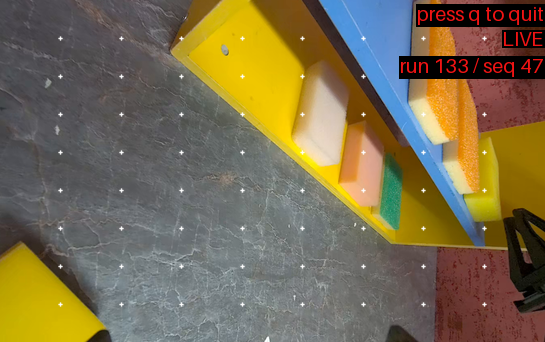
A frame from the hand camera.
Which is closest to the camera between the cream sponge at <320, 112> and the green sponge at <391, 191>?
The cream sponge.
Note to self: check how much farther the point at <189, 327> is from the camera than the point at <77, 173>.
About 45 mm.
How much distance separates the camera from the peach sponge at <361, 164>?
About 406 mm.
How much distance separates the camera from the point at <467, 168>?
About 314 mm.
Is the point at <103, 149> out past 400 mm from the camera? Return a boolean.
False
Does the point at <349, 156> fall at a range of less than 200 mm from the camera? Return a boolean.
False
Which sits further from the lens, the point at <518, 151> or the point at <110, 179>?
The point at <518, 151>.
